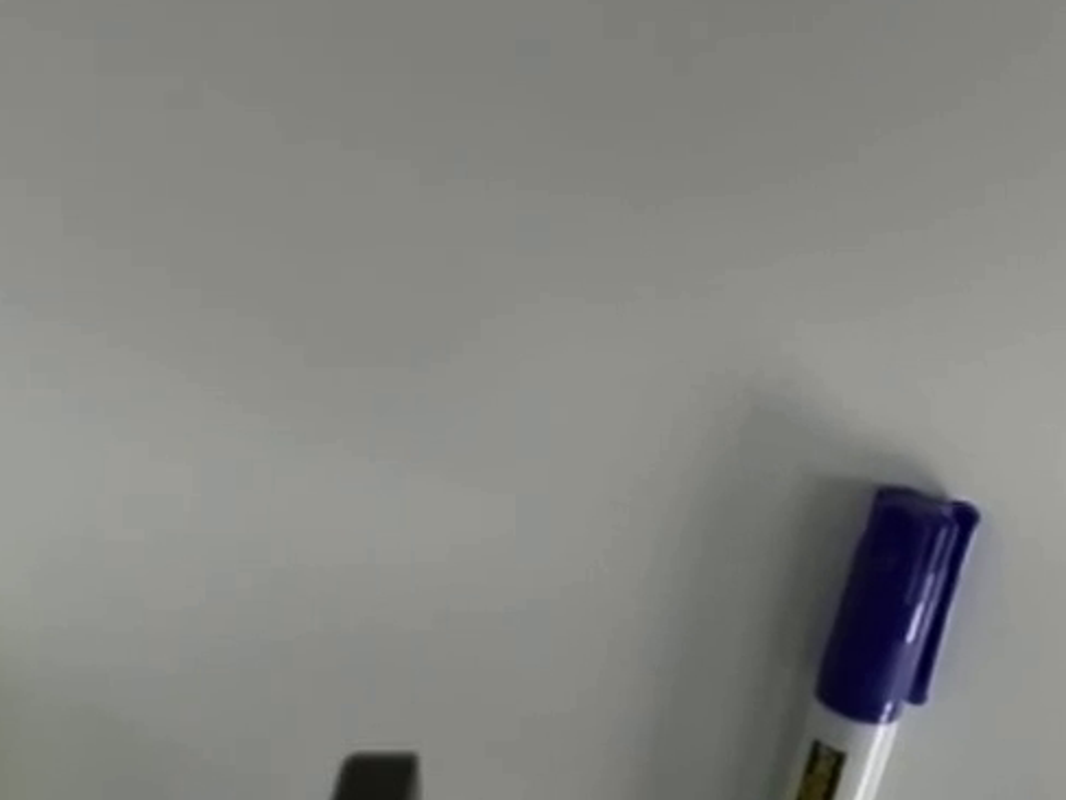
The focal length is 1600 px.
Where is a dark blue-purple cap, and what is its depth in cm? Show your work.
Location: (925, 525)
Edge pixels: (863, 720), (928, 495)
Size in the image = √((928 - 863)² + (720 - 495)²) = 234 px
Real size ≈ 3.9 cm
Depth = focal length × real size / size in the image = 1600 × 3.9 / 234 = 26.7 cm
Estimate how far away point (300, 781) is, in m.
0.294
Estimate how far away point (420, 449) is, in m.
0.264
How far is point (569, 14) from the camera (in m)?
0.233
